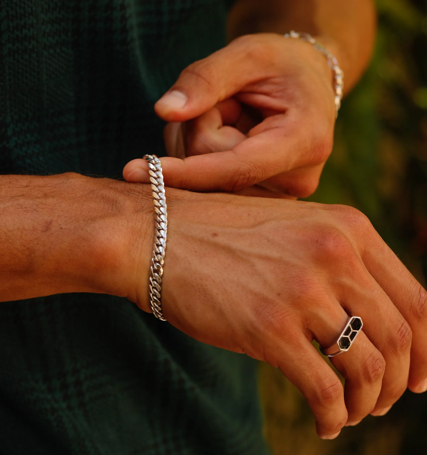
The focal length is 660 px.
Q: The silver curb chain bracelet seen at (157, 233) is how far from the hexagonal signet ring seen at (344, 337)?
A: 0.104 m or so.
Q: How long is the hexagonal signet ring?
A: My estimate is 0.025 m.
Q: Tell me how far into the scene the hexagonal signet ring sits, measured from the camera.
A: Approximately 0.321 m.
